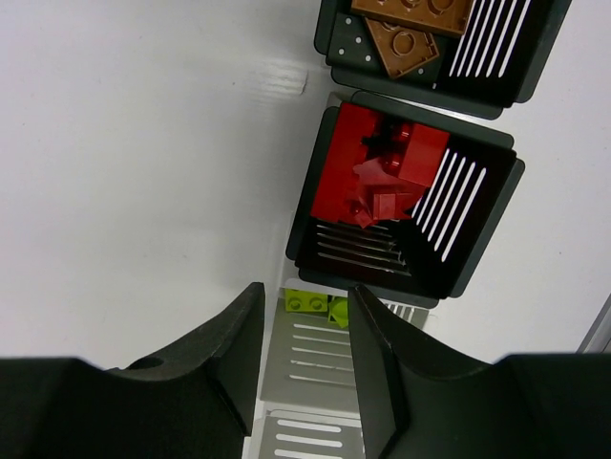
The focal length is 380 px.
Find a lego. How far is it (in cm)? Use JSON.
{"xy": [404, 48], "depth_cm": 22.1}
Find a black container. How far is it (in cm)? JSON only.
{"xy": [489, 69], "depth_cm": 16.8}
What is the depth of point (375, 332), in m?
0.09
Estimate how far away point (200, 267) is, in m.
0.29
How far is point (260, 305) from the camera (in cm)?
12.7
